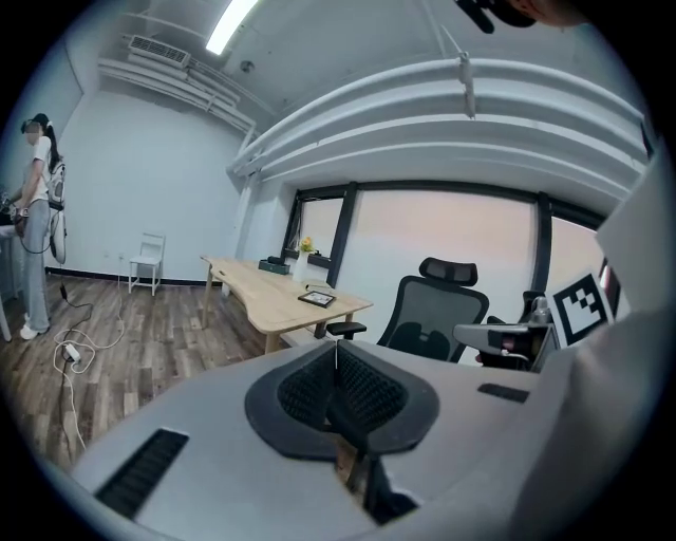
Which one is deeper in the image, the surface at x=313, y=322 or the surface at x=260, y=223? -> surface at x=260, y=223
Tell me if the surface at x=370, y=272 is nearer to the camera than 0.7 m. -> No
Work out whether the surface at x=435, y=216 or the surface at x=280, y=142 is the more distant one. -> surface at x=280, y=142
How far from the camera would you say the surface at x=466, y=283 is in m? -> 0.75
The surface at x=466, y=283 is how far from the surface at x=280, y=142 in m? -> 2.11
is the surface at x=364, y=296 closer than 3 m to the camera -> Yes
